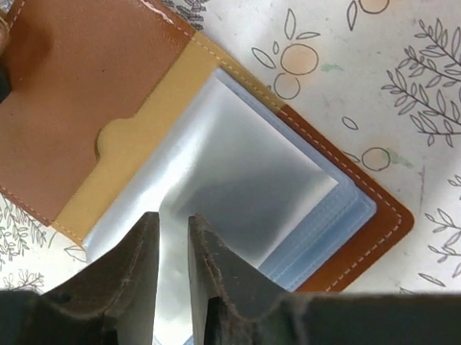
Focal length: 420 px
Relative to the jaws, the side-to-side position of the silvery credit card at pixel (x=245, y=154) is 25 mm to the right.
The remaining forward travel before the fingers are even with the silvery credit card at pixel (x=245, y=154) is 16 mm.
